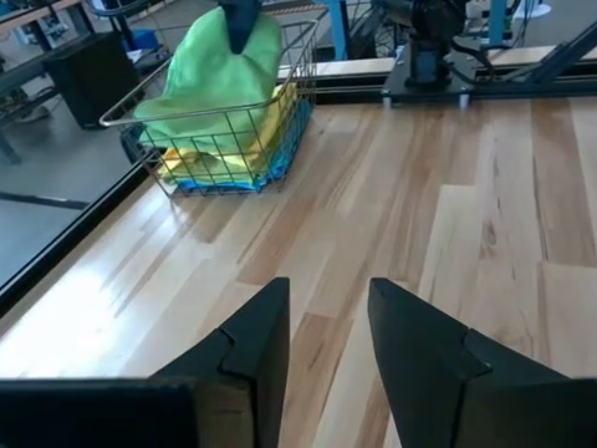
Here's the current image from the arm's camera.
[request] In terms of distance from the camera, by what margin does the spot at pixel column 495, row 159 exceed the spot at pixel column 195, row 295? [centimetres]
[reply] about 6.3 cm
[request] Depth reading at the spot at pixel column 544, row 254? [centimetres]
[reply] about 33.7 cm
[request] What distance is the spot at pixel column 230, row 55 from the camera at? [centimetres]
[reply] about 46.0 cm
